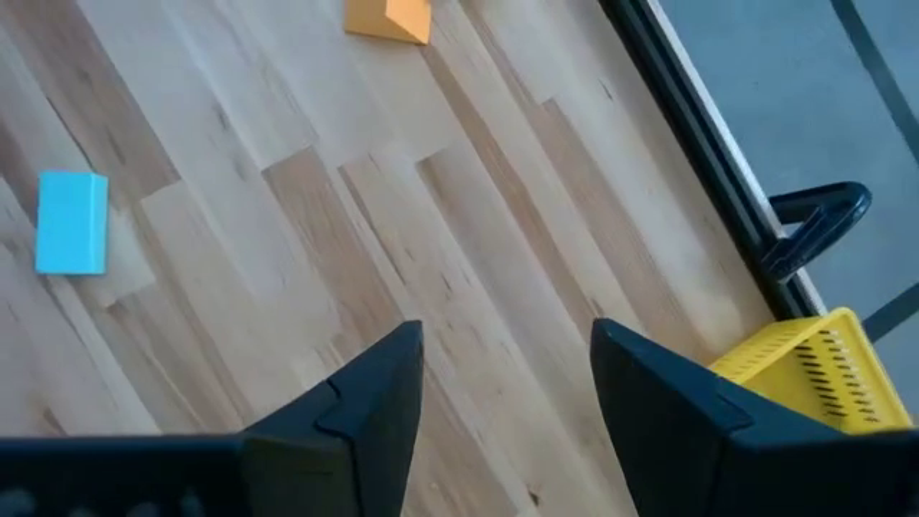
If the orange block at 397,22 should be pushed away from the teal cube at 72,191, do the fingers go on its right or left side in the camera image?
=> Left
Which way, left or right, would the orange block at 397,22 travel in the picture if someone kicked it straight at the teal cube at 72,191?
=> Left
